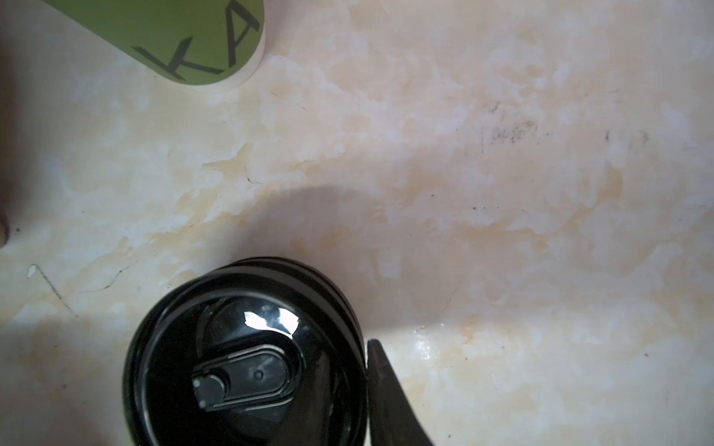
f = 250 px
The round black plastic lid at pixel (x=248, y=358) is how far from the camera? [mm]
102mm
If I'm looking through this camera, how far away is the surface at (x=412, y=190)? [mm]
140mm
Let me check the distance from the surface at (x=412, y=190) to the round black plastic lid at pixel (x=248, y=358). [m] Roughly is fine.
0.11m
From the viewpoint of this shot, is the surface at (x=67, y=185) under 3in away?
nope
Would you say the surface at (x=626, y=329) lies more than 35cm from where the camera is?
nope
